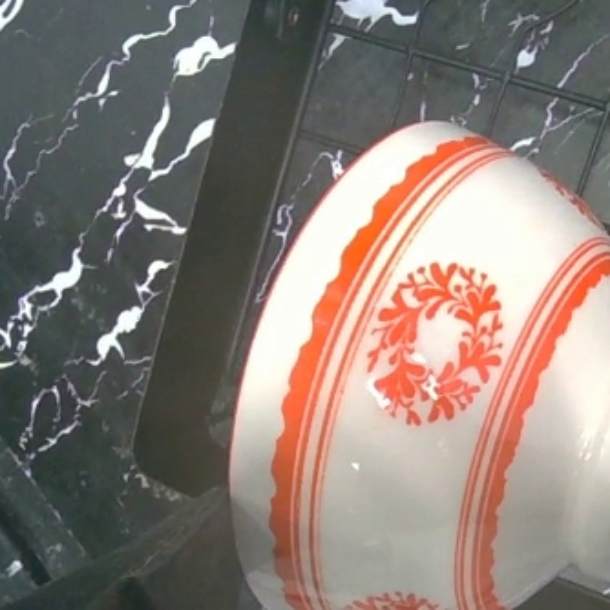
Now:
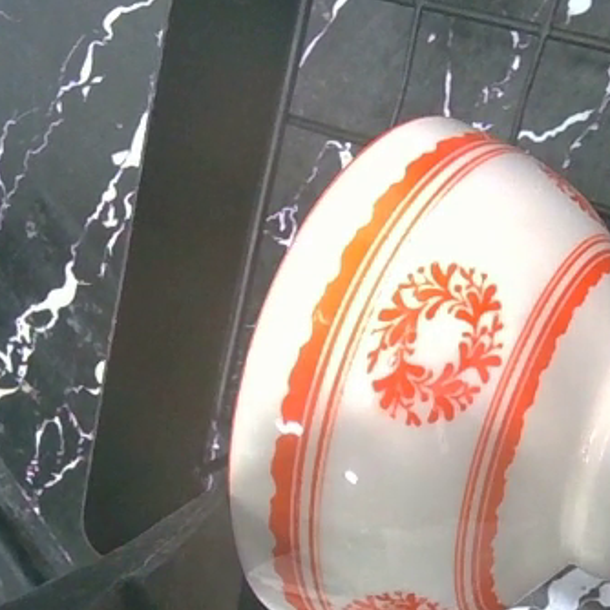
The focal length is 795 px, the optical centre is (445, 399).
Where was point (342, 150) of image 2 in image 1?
[333, 160]
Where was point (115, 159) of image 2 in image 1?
[128, 161]
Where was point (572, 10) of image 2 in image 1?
[520, 62]
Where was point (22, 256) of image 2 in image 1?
[29, 243]
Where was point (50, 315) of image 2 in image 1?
[54, 295]
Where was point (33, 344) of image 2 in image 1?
[35, 321]
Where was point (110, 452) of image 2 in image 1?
[157, 390]
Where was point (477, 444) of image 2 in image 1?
moved
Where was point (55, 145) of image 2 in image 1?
[69, 146]
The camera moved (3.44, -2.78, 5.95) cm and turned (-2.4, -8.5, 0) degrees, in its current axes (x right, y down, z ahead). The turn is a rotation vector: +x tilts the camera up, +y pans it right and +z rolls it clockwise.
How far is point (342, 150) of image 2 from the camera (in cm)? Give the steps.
Same point in image 1: (333, 160)
Lens distortion: small
Without the rotation = (333, 160) rotated by (2.4, 8.5, 0) degrees = (451, 126)
Shift in x = 451 − 342 = 109 px
Pixels from centre = 451 − 445 = 6 px
Depth = (focal length × move right − pixels from centre × move ahead) / shift = (795 × 3.44 − 6 × 5.95) / 109 = (2734.8 − 35.7) / 109 = 2699.1 / 109 = 24.8 cm
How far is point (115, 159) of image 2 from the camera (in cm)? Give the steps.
Same point in image 1: (128, 161)
Lens distortion: small
Without the rotation = (128, 161) rotated by (2.4, 8.5, 0) degrees = (255, 136)
Shift in x = 255 − 115 = 140 px
Pixels from centre = 255 − 445 = -190 px
Depth = (focal length × move right − pixels from centre × move ahead) / shift = (795 × 3.44 − (-190) × 5.95) / 140 = (2734.8 − (-1130.5)) / 140 = 3865.3 / 140 = 27.6 cm
